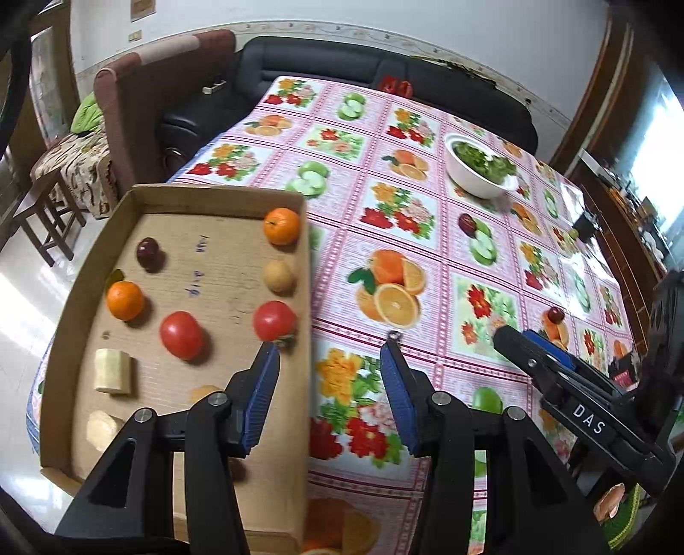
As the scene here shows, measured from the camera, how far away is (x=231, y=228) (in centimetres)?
25.6

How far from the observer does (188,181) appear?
0.295m

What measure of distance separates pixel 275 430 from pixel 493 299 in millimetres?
265

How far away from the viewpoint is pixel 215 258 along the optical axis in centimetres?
23.2

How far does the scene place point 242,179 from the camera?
0.310 metres

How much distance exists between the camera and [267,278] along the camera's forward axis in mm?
214

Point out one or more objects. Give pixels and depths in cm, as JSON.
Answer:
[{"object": "shallow cardboard tray", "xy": [213, 194], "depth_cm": 24.3}]

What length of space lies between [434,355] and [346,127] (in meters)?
0.401

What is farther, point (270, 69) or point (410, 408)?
point (270, 69)

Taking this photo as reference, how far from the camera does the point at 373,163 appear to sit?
37.1 cm

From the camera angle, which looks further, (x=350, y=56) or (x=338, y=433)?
(x=350, y=56)

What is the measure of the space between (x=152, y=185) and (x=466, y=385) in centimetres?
37.4

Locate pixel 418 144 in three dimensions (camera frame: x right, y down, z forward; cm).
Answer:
(16.5, -25.2, 42.1)

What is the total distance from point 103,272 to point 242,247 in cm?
15.0

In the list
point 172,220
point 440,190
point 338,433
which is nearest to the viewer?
point 338,433

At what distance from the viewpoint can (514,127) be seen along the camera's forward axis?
1.051m

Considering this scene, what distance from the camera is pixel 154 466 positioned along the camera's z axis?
48mm

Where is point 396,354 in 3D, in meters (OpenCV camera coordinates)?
(0.029, 0.032, 0.107)
